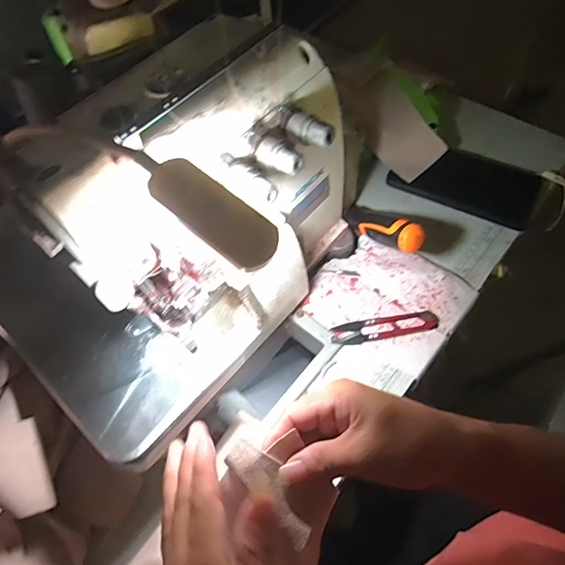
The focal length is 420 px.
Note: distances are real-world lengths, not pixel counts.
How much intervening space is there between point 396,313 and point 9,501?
36.3cm

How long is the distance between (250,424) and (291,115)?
0.26m

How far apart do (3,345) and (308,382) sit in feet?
0.86

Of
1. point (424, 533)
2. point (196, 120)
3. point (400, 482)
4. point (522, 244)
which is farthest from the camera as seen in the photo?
point (522, 244)

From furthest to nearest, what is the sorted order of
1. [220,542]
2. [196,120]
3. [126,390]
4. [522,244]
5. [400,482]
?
[522,244], [126,390], [196,120], [400,482], [220,542]

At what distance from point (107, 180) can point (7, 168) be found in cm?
5.4

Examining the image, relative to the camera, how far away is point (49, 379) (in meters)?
0.32

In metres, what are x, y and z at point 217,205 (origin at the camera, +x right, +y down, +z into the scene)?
(-0.035, -0.040, 0.224)

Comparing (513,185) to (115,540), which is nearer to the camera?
(115,540)

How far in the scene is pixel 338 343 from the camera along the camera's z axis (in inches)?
16.76

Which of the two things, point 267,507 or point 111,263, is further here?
point 111,263

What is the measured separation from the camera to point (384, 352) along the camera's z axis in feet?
1.37

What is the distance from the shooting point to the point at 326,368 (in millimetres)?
413

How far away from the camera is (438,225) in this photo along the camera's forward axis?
0.48 metres

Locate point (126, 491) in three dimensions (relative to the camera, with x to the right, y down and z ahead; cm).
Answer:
(-13.9, 18.6, 37.7)

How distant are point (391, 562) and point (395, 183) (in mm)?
427

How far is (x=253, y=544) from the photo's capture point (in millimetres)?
212

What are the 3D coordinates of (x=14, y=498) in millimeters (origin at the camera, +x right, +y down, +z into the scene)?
(-196, 158, 310)

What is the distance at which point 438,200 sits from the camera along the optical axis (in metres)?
0.50

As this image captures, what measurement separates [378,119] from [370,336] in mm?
264

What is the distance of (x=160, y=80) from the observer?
293mm

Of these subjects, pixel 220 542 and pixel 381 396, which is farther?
pixel 381 396

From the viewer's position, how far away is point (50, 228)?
232 millimetres
